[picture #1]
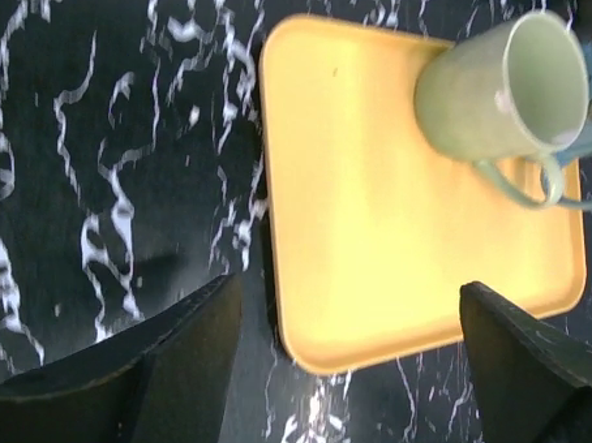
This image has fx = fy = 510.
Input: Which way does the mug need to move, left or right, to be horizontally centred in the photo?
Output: left
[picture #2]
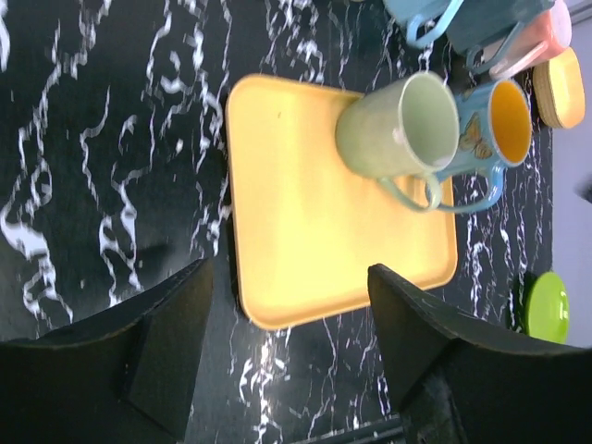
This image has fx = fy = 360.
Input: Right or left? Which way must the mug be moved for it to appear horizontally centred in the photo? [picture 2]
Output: left
